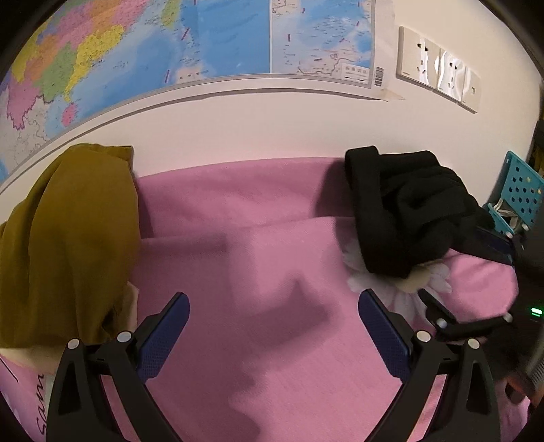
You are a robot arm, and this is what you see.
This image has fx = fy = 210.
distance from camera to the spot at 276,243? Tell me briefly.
In camera coordinates, the spot at 276,243 has a depth of 8.3 in.
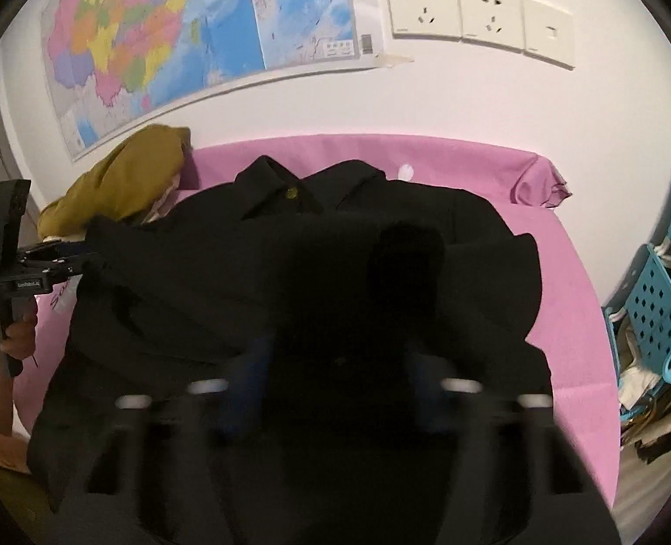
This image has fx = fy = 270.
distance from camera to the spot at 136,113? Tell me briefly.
In camera coordinates, the spot at 136,113 has a depth of 14.1 in.
